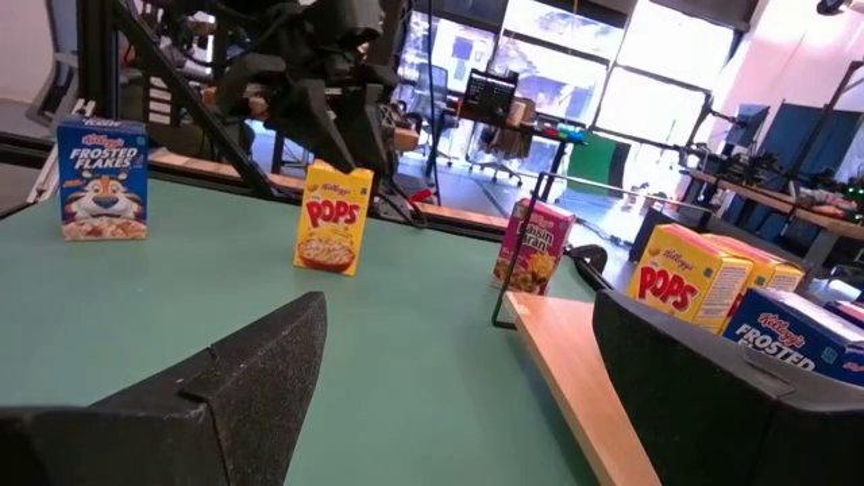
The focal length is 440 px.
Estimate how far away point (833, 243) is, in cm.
281.1
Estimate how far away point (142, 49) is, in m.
0.649
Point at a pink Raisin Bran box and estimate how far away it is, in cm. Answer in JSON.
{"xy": [550, 224], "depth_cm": 58.0}
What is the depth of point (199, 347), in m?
0.391
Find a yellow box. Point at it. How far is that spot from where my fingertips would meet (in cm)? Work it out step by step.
Where the fingertips would meet: pixel (472, 318), depth ≈ 10.9 cm
Yellow box: pixel (338, 191), depth ≈ 54.4 cm
Ahead = object depth - fingertip depth = 54.4 - 10.9 = 43.5 cm
Right of the fingertips ≈ -12.4 cm
Down from the fingertips ≈ -8.5 cm
Straight-line distance = √(ahead² + right² + down²) = √(43.5² + (-12.4)² + (-8.5)²) = 46.0 cm
